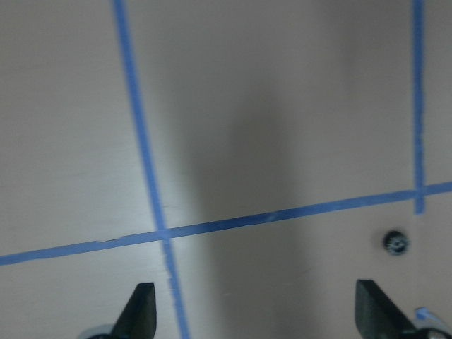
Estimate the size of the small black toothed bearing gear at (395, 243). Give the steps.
Physical size ~ 2.5 cm
Endpoints: (384, 237), (406, 249)
Size in pixels = sqrt((406 - 384)**2 + (249 - 237)**2) = 25 px
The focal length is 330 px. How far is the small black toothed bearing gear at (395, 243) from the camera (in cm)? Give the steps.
Distance from the camera = focal length * physical size / size in pixels = 330 * 2.5 / 25 = 33.0 cm
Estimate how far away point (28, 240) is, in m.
0.32
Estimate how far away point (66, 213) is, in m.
0.31
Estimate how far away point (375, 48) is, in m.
0.28
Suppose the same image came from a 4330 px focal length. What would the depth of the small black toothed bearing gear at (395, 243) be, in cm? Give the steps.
Distance from the camera = focal length * physical size / size in pixels = 4330 * 2.5 / 25 = 433.0 cm
